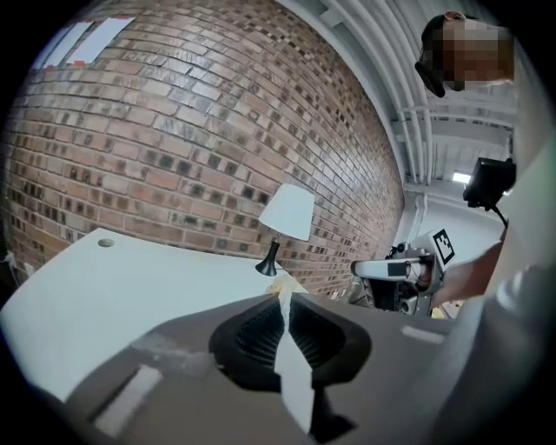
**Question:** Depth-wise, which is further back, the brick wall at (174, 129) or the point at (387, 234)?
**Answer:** I'd go with the point at (387, 234).

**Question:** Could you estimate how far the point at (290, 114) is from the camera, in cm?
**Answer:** Depth: 52.0 centimeters.

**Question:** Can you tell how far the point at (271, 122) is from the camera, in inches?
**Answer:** Roughly 19.3 inches from the viewpoint.

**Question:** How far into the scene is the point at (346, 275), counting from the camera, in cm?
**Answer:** It's roughly 134.0 centimeters from the lens.

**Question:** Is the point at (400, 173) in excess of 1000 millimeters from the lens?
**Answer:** Yep

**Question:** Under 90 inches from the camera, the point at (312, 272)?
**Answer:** Yep

